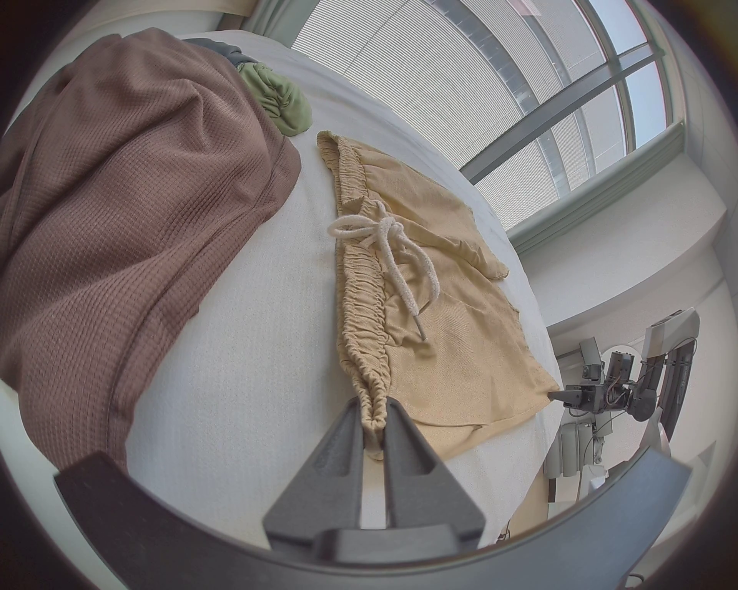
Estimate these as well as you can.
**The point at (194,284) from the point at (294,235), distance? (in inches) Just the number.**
3.2

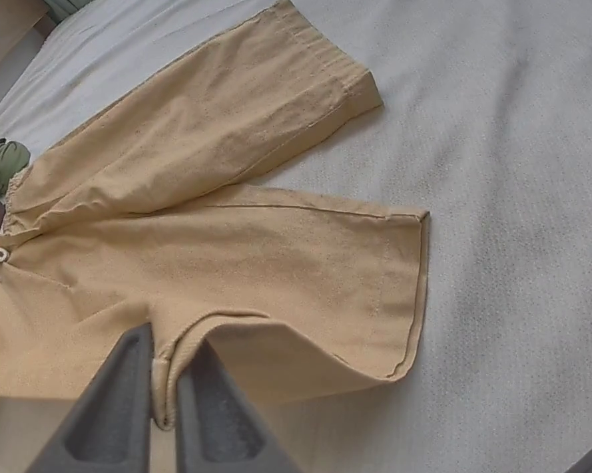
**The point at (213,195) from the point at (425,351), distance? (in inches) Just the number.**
7.1

